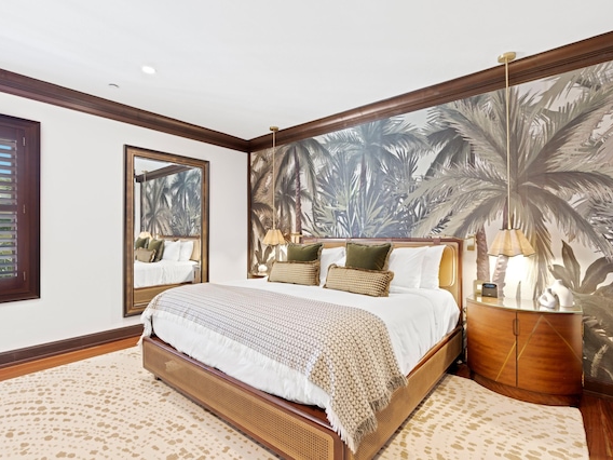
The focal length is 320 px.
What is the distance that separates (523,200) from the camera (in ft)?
9.38

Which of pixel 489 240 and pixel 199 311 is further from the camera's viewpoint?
pixel 489 240

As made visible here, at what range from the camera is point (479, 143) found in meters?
3.10

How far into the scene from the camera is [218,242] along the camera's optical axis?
4889mm

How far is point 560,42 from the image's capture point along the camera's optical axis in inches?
99.7

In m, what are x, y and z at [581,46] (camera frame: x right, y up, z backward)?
(2.14, 1.42, -2.54)

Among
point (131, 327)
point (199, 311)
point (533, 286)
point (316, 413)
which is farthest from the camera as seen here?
point (131, 327)

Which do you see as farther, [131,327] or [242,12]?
[131,327]

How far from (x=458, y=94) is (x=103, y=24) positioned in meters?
3.08

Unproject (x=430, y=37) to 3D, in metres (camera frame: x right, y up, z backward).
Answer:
(0.93, 1.45, -2.46)

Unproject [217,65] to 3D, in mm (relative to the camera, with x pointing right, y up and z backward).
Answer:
(-787, 1453, -2862)

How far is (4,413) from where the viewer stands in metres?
2.23

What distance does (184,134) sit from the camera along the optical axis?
173 inches

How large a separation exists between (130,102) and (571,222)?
14.7 ft

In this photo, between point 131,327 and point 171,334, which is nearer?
point 171,334

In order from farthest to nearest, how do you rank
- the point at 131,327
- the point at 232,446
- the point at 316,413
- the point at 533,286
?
1. the point at 131,327
2. the point at 533,286
3. the point at 232,446
4. the point at 316,413

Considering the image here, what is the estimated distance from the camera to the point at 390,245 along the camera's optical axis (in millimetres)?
3141

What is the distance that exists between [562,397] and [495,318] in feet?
2.19

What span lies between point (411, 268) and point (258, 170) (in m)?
3.06

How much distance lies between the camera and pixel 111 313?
3.74 meters

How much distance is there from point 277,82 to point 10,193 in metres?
2.75

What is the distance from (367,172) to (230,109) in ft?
5.91

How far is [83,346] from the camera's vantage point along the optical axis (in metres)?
3.48
